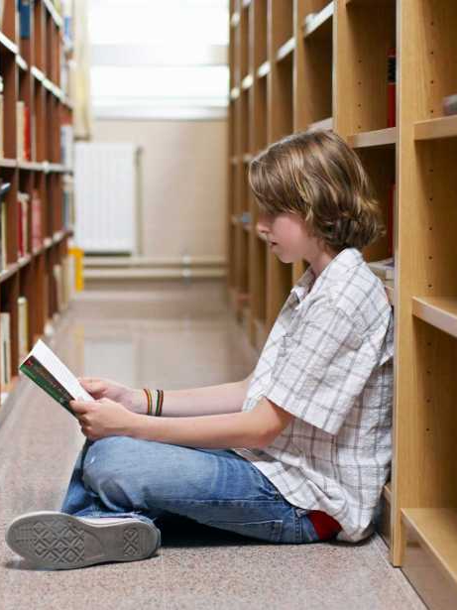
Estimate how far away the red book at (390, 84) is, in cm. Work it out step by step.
Opposite edges: (391, 51), (391, 127)
True span ≈ 17.5 cm
Span in the image = 127 - 51 = 76 px
Focal length ≈ 1140 px
Distance from the camera = focal length × true span / span in the image = 1140 × 17.5 / 76 = 262.5 cm
